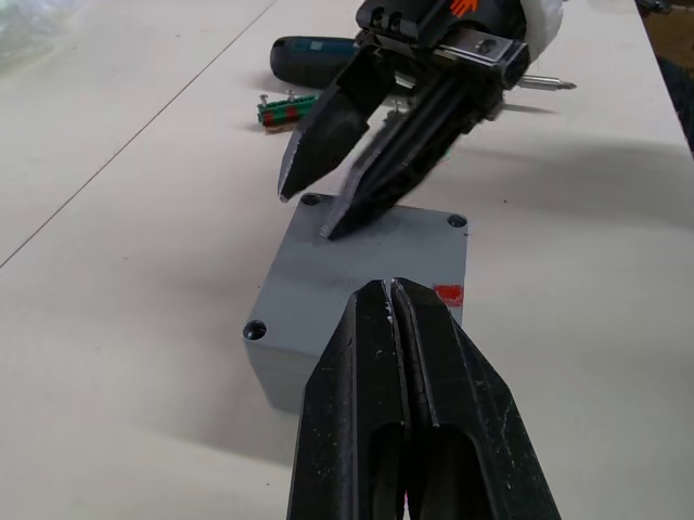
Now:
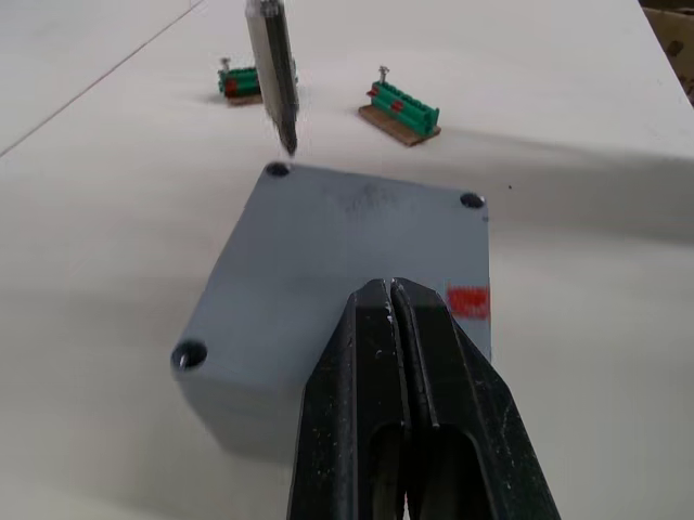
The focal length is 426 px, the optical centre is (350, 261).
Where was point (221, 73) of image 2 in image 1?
[260, 106]
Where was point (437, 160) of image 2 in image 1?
[439, 179]
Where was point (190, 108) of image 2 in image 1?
[234, 137]
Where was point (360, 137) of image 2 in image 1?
hidden
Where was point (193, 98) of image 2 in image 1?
[237, 126]
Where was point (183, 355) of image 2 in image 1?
[250, 332]
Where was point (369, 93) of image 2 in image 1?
[383, 121]
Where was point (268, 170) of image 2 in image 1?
[303, 200]
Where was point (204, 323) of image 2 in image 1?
[264, 309]
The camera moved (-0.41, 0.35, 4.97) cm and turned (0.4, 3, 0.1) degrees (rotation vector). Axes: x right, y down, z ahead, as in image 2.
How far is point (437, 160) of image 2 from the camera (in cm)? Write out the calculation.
Match in image 1: (439, 179)
Lens distortion: small
With the camera's turn undone = (439, 179) rotated by (-0.4, -3, -0.1) degrees = (416, 183)
Disparity in y = 183 - 160 = 23 px
Pixels from centre = 183 - 261 = -78 px
Depth = (focal length · move down - pixels from centre · move ahead) / disparity = (426 · 0.35 - (-78) · 4.97) / 23 = (149.1 - (-387.66)) / 23 = 536.76 / 23 = 23.3 cm
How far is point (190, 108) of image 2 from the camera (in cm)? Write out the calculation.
Match in image 1: (234, 137)
Lens distortion: small
With the camera's turn undone = (234, 137) rotated by (-0.4, -3, -0.1) degrees = (210, 139)
Disparity in y = 139 - 108 = 31 px
Pixels from centre = 139 - 261 = -122 px
Depth = (focal length · move down - pixels from centre · move ahead) / disparity = (426 · 0.35 - (-122) · 4.97) / 31 = (149.1 - (-606.34)) / 31 = 755.44 / 31 = 24.4 cm
